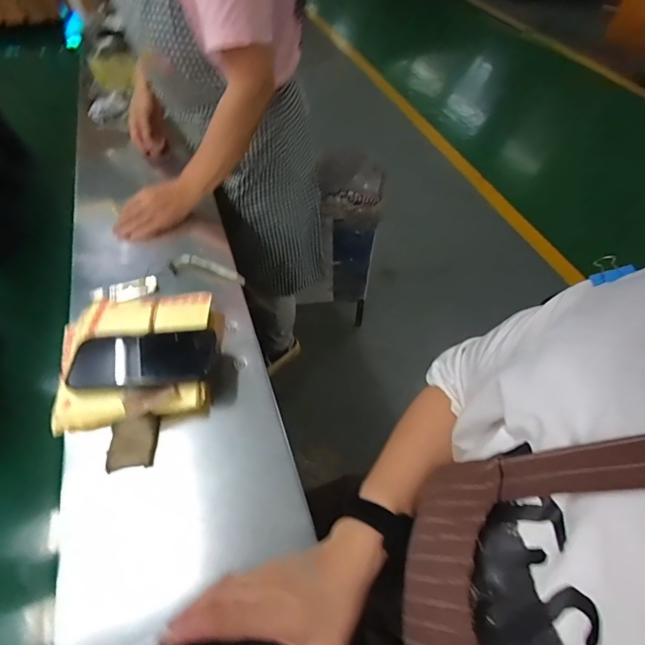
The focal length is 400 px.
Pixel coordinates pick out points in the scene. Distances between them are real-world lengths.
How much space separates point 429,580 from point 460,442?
0.411ft

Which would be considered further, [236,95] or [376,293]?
[376,293]

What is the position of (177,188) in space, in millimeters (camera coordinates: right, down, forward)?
(-246, -227, 683)

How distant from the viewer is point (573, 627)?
7.64 inches

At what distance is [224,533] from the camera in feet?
4.676

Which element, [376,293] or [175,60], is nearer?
[175,60]

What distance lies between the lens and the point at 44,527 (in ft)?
1.714

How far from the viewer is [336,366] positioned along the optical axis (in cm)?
151.5

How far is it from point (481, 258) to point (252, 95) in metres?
1.339

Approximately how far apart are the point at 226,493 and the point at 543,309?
137.6 centimetres

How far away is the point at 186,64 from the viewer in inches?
24.28

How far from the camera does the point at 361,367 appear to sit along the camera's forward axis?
1.539 meters

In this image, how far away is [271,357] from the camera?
1.346 m

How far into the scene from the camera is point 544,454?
0.230 meters

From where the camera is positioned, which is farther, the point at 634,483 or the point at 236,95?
the point at 236,95

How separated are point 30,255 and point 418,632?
0.874m

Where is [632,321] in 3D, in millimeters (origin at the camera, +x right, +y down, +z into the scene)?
(175, 0, 227)

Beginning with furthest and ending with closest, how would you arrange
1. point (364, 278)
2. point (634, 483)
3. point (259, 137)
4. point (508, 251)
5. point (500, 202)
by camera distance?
point (500, 202), point (508, 251), point (364, 278), point (259, 137), point (634, 483)

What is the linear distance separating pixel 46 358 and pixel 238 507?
0.985m

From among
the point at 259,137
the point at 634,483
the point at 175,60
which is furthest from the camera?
the point at 259,137

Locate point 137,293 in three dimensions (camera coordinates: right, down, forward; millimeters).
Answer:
(-271, -43, 591)

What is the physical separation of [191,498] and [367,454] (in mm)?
630

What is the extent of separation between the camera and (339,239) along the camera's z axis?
3.813 ft
